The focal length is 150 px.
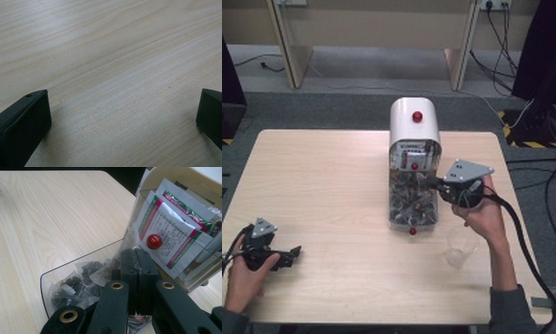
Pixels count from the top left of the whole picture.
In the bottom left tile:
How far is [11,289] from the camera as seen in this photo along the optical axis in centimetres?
23.9

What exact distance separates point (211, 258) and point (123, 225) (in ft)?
0.924

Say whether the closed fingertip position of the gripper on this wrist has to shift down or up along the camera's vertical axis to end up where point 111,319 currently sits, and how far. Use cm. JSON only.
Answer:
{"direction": "down", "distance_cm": 1.7}

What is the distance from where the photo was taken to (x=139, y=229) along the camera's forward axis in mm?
192

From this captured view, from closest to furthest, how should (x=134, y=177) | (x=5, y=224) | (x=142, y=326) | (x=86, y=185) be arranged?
(x=142, y=326) < (x=5, y=224) < (x=86, y=185) < (x=134, y=177)

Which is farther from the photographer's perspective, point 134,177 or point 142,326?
point 134,177

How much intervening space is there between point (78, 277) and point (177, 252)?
0.477 feet

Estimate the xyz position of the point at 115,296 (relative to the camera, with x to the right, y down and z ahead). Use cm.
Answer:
(0.2, 1.9, 6.5)

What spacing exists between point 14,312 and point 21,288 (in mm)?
36

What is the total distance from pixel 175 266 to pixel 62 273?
5.83 inches

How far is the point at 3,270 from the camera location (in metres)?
0.257

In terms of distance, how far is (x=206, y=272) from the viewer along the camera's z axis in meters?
0.153

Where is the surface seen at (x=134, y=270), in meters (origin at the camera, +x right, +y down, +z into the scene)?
(0.013, 0.011, 0.085)

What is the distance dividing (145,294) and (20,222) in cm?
34.5

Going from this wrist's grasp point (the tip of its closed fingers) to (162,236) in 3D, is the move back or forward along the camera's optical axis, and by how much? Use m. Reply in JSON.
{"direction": "forward", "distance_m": 0.053}

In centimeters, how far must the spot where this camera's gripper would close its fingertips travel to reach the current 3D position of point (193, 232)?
7.2

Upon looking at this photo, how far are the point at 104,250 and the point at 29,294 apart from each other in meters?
0.134

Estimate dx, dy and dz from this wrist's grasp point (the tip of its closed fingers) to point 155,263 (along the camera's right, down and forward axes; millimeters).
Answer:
(41, 10, 77)

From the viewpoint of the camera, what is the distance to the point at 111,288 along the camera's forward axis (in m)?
0.070

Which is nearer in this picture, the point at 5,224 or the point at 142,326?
the point at 142,326

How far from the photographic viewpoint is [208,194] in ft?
0.483

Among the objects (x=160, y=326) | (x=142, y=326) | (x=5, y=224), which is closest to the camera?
(x=160, y=326)

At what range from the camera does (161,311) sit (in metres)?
0.066

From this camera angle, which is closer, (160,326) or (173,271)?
(160,326)

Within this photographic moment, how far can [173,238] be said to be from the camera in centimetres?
15.5

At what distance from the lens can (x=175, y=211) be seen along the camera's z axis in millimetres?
151

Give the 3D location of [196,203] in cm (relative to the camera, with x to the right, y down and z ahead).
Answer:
(9.0, -4.9, 15.3)
